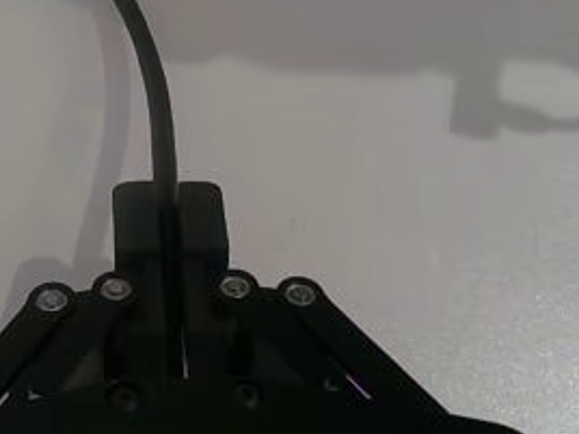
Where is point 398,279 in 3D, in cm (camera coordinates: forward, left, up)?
(18.4, -2.2, -1.2)

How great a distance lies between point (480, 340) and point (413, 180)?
0.04 metres

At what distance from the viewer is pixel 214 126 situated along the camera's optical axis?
0.631 feet

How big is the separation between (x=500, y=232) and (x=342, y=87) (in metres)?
0.05

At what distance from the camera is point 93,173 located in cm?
18.8

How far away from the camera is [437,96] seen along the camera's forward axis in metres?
0.21

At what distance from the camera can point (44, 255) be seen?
0.18 meters

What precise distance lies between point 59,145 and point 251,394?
9.4 centimetres

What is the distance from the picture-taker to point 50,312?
0.14 metres

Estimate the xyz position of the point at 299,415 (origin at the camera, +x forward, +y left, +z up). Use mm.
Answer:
(115, -1, -25)

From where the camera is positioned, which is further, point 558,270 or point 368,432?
point 558,270

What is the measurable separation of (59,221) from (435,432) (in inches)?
3.85

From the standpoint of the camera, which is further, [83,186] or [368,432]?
[83,186]

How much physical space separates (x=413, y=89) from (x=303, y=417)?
110 millimetres

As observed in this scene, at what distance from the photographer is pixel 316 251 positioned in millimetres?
183

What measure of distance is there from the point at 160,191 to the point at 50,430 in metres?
0.07

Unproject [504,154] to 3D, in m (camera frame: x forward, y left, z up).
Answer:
(0.201, -0.047, 0.015)

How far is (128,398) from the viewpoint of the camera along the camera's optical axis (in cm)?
11.5

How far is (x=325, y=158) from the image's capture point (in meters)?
0.19

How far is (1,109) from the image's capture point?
0.19 meters
